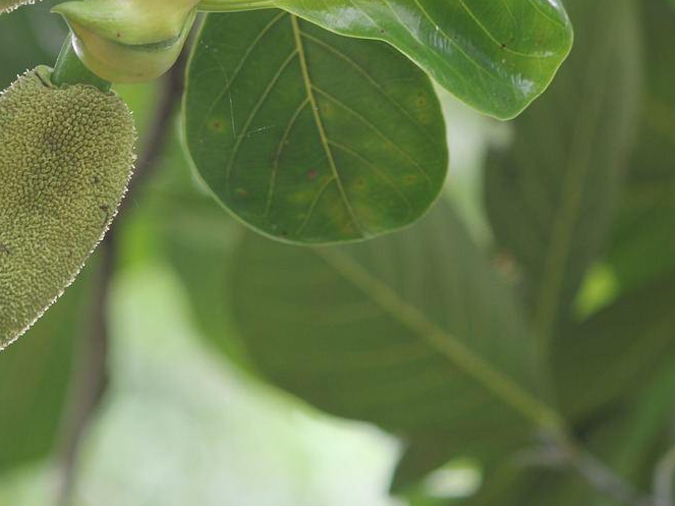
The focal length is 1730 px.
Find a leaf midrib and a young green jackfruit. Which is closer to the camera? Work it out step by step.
Leaf midrib: pixel (442, 339), depth: about 45.6 cm
Young green jackfruit: pixel (10, 221), depth: about 29.8 cm
Comparison: 29.8 < 45.6
Closer to the camera: young green jackfruit
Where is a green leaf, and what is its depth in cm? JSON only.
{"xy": [571, 152], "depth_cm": 46.7}
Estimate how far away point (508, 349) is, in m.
0.456
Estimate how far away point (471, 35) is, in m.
0.319
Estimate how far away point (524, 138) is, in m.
0.475
